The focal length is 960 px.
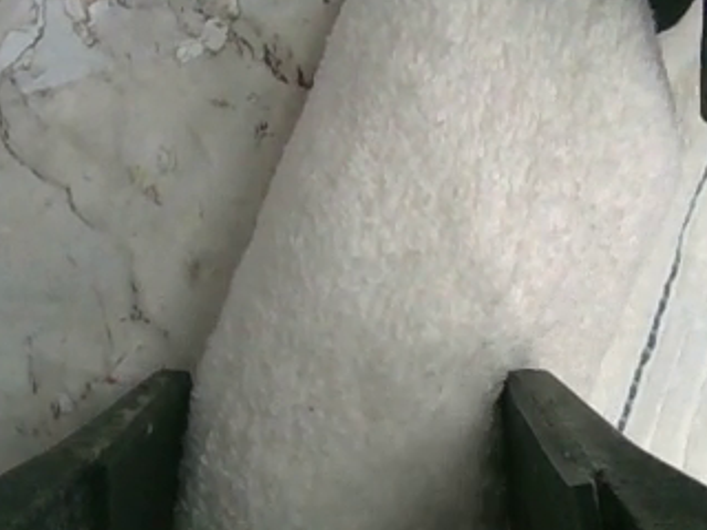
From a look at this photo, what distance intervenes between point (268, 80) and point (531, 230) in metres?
0.05

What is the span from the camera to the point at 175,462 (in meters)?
0.14

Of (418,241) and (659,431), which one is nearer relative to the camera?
(418,241)

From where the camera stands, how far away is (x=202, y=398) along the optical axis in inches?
5.70

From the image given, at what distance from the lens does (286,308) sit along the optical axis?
0.14 metres

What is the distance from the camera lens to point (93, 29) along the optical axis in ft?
0.46

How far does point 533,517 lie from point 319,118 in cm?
6.9

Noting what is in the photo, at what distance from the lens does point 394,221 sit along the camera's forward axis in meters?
0.15

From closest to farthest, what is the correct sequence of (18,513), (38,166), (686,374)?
(18,513)
(38,166)
(686,374)

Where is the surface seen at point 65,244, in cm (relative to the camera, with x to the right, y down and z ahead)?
(-4.2, -0.3, 14.3)

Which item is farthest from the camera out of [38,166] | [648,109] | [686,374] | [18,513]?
[686,374]

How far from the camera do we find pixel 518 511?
0.419 ft

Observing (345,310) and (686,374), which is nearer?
(345,310)

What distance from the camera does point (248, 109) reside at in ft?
0.52

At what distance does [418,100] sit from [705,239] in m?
0.09

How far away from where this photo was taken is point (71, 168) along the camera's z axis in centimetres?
14.2

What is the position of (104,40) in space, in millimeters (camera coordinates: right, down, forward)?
(-37, -33, 143)

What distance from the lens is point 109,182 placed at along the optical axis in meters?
0.14

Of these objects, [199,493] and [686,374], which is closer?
[199,493]

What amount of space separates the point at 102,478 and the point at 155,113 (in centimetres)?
6.5

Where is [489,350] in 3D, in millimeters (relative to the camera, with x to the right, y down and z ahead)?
(21, 13, 148)

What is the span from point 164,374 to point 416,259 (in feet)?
0.14
